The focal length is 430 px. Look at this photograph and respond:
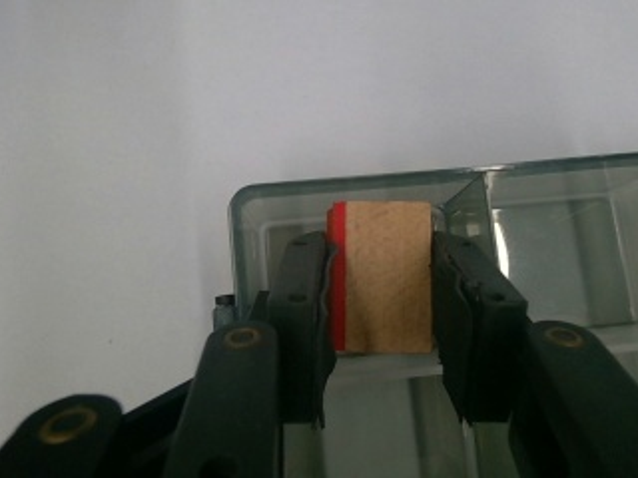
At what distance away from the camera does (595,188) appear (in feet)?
0.479

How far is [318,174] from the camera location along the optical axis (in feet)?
0.501

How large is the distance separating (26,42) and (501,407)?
18.9 centimetres

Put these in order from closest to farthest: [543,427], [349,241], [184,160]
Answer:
[543,427] → [349,241] → [184,160]

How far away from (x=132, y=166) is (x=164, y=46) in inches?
1.80

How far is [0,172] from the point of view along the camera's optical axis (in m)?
0.153

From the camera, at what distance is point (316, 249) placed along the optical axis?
0.087m

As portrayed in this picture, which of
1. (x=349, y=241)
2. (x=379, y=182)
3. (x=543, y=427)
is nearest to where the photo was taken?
(x=543, y=427)

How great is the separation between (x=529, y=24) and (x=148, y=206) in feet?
0.510

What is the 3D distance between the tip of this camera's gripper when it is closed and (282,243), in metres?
0.046

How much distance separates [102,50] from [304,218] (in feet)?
0.313

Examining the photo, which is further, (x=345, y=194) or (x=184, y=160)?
(x=184, y=160)

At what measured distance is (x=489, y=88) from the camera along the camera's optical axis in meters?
0.157

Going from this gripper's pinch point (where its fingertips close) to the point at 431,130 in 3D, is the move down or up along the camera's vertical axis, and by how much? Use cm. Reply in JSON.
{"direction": "up", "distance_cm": 4.6}

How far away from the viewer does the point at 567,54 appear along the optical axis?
6.23 inches

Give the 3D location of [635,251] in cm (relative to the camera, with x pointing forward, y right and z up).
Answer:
(14.7, 11.2, -0.5)

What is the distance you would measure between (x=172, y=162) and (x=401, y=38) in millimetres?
95

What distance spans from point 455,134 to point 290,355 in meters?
0.115

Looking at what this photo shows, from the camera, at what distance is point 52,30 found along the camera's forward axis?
160 mm

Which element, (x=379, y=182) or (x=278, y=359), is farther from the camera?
(x=379, y=182)

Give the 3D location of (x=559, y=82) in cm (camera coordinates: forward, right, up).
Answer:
(15.7, 9.0, 5.9)

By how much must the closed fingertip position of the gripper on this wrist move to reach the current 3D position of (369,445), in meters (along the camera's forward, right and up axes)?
(0.027, 0.002, -0.060)

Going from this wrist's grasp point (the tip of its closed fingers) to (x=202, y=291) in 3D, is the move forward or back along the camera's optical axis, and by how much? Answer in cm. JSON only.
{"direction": "forward", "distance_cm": 3.6}

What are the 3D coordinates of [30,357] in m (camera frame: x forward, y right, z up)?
(0.145, -0.093, -0.038)

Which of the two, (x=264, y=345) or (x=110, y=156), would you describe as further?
(x=110, y=156)

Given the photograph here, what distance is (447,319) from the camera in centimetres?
7.8

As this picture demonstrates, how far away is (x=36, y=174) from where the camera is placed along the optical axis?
153mm
